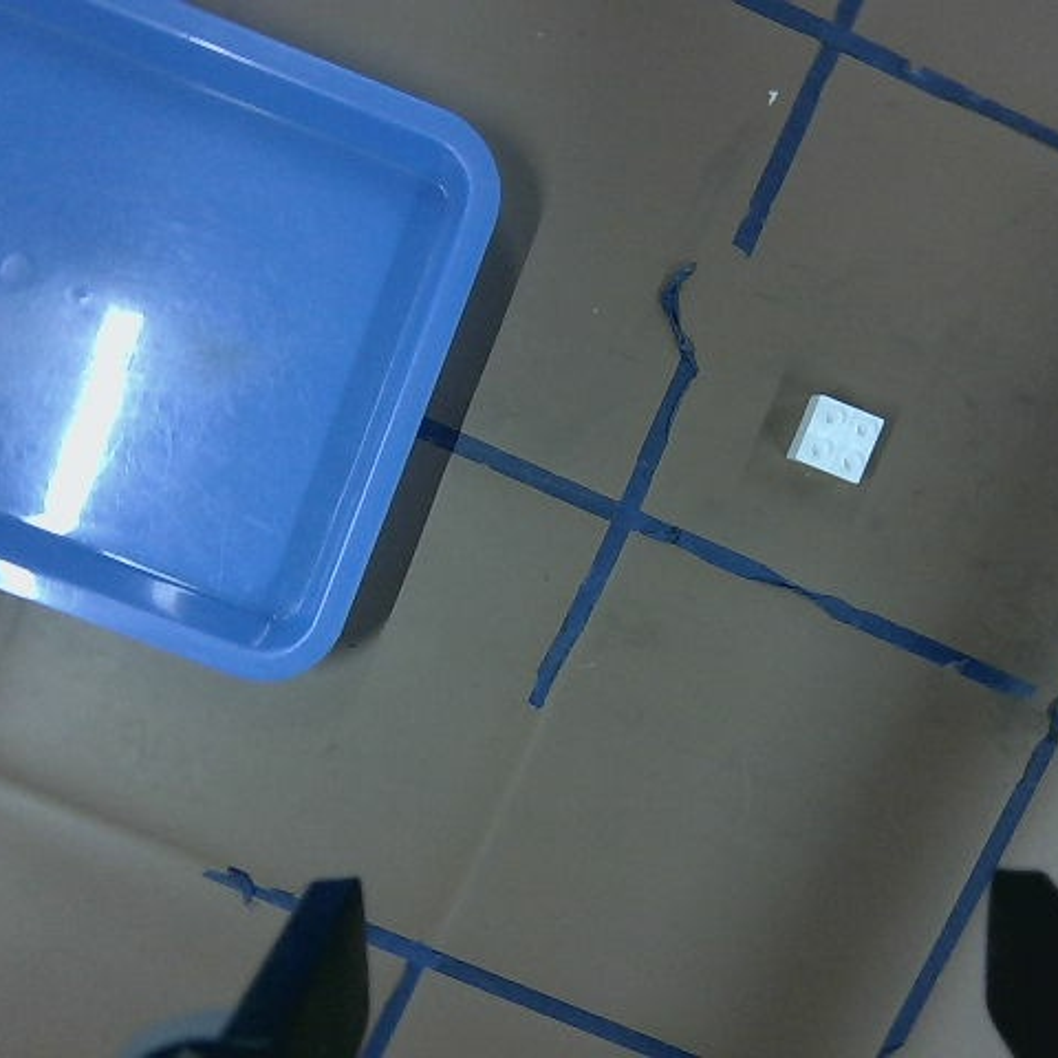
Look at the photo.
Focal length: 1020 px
A grasp on the white block near (838,435) requires a jaw opening of about 3 centimeters.
